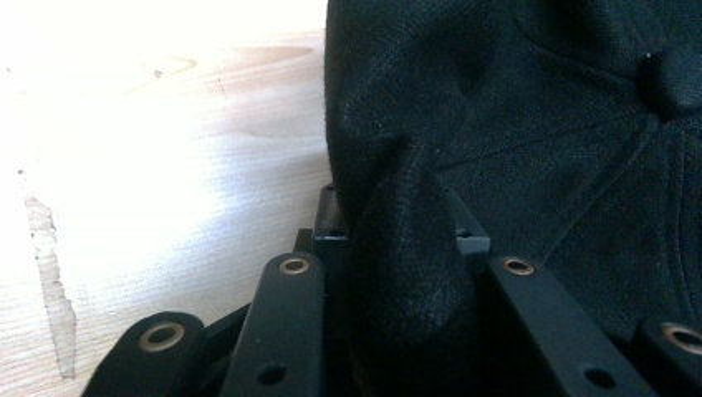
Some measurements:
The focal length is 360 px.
Does the spot at pixel (411, 268) sit beyond the 10 centimetres mark from the camera? Format: JSON
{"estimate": false}
How far from the camera would you say the cap at (406, 248) is? Give it in centimetres. No need to be exact. Format: JSON
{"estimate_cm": 7}
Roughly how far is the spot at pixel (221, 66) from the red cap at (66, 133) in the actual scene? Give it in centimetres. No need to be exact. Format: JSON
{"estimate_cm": null}
